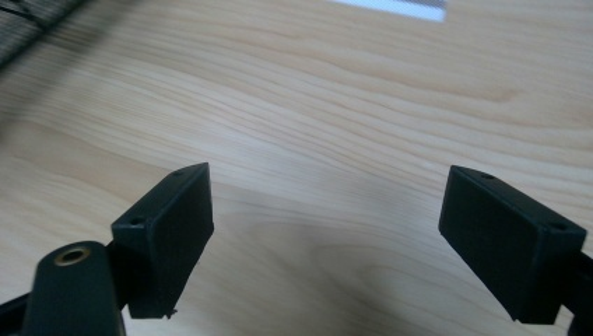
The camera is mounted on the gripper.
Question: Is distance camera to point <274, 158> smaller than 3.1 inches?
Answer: No

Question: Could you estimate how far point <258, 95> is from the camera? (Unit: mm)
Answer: Its depth is about 180 millimetres.

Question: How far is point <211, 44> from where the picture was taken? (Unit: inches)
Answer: About 8.0 inches from the camera.

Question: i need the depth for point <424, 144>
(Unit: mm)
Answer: It's about 159 millimetres away.

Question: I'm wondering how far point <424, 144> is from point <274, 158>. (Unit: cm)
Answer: Roughly 7.9 centimetres.

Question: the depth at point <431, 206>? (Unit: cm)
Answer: Maybe 14.3 centimetres.

